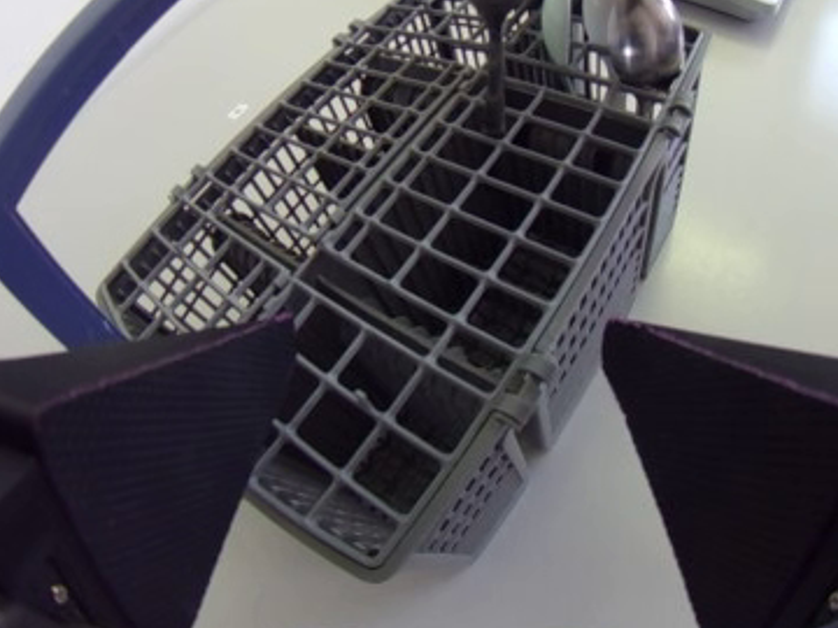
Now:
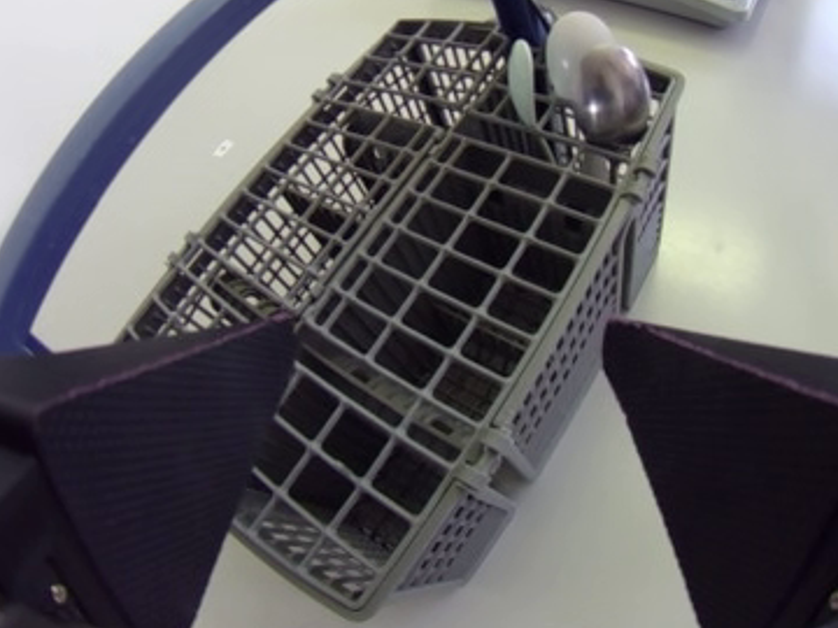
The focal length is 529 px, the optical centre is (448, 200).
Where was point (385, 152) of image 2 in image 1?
[410, 89]
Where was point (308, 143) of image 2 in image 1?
[328, 82]
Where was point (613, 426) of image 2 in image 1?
hidden
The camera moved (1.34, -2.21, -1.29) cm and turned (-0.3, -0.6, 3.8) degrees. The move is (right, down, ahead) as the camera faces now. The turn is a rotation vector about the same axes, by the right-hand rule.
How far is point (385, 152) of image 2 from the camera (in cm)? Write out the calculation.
Match in image 1: (410, 89)
Lens distortion: small
With the camera's turn undone = (410, 89) rotated by (0.3, 0.6, -3.8) degrees = (408, 89)
Parallax in y = 89 - 152 = -63 px
Pixels from centre = 89 - 200 = -111 px
Depth = (focal length × move down - pixels from centre × move ahead) / parallax = (529 × (-2.21) - (-111) × (-1.29)) / (-63) = (-1169.09 - 143.19) / (-63) = -1312.28 / (-63) = 20.8 cm
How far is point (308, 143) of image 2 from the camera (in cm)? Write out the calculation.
Match in image 1: (328, 82)
Lens distortion: small
With the camera's turn undone = (328, 82) rotated by (0.3, 0.6, -3.8) degrees = (326, 87)
Parallax in y = 87 - 143 = -56 px
Pixels from centre = 87 - 200 = -113 px
Depth = (focal length × move down - pixels from centre × move ahead) / parallax = (529 × (-2.21) - (-113) × (-1.29)) / (-56) = (-1169.09 - 145.77) / (-56) = -1314.86 / (-56) = 23.5 cm
